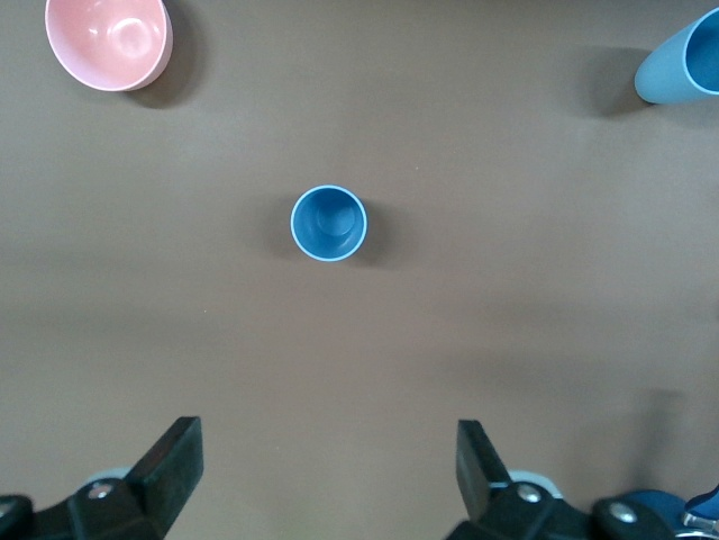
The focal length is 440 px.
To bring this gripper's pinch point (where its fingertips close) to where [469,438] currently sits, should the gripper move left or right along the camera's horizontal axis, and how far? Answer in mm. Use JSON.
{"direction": "right", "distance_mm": 44}

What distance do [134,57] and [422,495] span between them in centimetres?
69.3

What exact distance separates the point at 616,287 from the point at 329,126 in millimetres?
416

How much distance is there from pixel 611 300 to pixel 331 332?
1.200 ft

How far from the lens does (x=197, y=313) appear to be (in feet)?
1.930

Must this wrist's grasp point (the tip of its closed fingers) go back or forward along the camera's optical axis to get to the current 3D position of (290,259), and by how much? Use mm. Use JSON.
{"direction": "forward", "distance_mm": 404}

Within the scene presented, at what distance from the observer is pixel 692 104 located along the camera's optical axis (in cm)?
50.8

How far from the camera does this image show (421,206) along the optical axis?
0.547 meters

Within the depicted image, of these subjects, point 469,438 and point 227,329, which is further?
point 227,329

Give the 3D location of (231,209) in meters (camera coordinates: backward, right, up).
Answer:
(-0.559, -0.168, 0.080)

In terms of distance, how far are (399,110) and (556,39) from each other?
19.8cm

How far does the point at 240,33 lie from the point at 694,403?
753 millimetres

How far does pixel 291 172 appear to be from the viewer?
547 mm

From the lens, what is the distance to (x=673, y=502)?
58.1 centimetres

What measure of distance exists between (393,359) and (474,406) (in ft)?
0.427

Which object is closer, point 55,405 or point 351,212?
point 351,212

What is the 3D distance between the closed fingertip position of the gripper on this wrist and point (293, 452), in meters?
0.508

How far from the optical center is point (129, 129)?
54.6cm

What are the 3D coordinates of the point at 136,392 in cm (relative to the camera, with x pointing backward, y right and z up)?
(-61.6, -32.2, -17.1)

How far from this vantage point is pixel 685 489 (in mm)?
602

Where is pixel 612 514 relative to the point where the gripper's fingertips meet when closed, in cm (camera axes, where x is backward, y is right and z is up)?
(6.9, 6.6, 0.6)

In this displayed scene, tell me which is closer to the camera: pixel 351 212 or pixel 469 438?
pixel 469 438

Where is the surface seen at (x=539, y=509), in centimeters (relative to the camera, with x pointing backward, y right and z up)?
(-9.8, 4.0, -5.4)

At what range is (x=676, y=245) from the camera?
53.9 cm

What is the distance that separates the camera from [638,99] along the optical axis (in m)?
0.510

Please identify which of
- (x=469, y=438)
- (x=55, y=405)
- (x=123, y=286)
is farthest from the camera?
(x=55, y=405)

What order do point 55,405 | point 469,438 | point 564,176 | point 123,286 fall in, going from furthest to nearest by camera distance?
point 55,405, point 123,286, point 564,176, point 469,438
